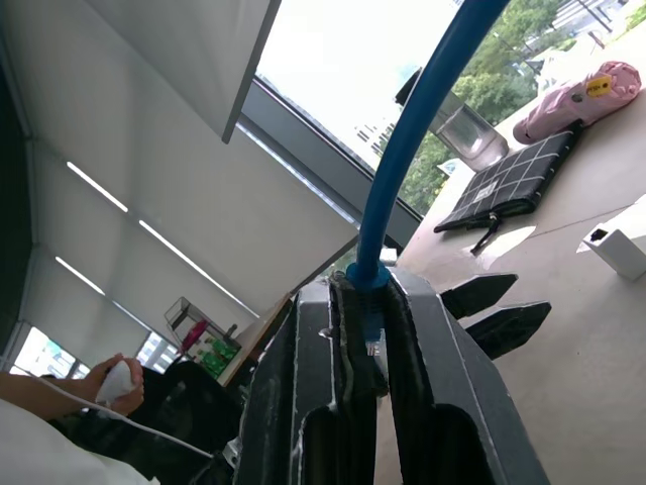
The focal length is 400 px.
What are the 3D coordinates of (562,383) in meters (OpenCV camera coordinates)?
(0.153, 0.088, 0.250)

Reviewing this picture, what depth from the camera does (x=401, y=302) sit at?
7.8 cm

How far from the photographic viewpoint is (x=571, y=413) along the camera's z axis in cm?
23.1

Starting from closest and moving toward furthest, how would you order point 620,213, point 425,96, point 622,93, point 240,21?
1. point 425,96
2. point 620,213
3. point 622,93
4. point 240,21

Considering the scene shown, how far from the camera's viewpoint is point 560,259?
0.339 m

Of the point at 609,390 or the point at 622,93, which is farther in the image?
the point at 622,93

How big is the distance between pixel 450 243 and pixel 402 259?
164 mm

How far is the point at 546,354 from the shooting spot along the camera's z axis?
27.8 cm

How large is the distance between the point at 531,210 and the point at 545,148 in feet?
0.273

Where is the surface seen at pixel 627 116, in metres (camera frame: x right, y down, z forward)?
(0.313, -0.128, 0.406)

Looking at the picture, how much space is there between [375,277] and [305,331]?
0.083 ft

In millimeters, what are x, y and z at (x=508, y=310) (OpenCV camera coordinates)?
(112, 40, 237)

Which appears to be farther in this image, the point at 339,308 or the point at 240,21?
the point at 240,21

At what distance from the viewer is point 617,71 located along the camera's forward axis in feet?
1.341

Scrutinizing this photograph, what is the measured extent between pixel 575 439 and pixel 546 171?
0.308 m

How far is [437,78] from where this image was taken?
66mm

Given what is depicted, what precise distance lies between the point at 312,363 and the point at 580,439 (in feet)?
0.740

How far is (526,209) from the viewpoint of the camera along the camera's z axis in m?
0.444

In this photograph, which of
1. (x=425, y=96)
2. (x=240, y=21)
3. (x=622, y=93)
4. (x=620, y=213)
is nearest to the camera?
(x=425, y=96)

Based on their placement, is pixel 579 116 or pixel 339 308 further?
pixel 579 116

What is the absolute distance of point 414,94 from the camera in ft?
0.224

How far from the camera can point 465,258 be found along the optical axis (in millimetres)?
514

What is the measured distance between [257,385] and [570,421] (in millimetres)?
238
